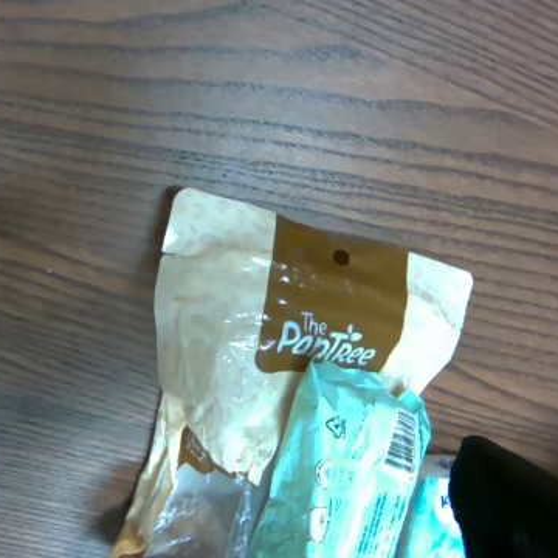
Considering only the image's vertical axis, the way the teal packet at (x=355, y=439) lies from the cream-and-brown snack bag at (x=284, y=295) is down.
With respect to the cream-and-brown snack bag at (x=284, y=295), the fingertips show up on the left side of the frame.
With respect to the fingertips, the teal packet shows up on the right side of the frame.
